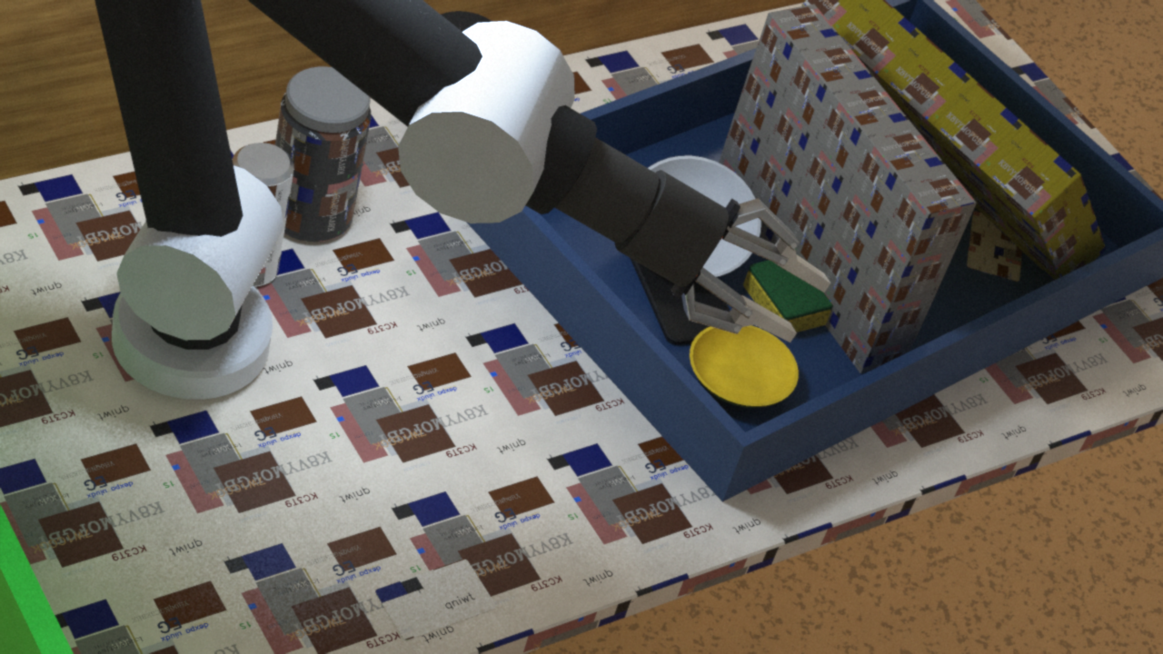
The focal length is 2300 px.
Question: If you stretched a string from the jar at x=323, y=151 straight to the card at x=992, y=250, how long would it be in m?
Answer: 0.70 m.

Question: What's the z-distance of the jar at x=323, y=151 from the camera in m?
Answer: 2.03 m.

Question: Find out if the bowl at x=744, y=366 is farther than 3.4 m from the camera
Answer: Nope.

Question: how far away is the bowl at x=744, y=366 from the box at x=846, y=183
I need it in m.
Answer: 0.19 m.

Question: Is the box at x=846, y=183 more than 1 m from where the picture was taken?
Answer: Yep.

Question: Find the depth of the card at x=992, y=250. I need it in m.
Answer: 2.30 m.

Question: does the camera sit more than 1 m from the spot at pixel x=323, y=306
Answer: Yep.

Question: Which is at less depth: the spot at pixel x=1055, y=68 or the spot at pixel x=338, y=112?
Answer: The spot at pixel x=338, y=112.

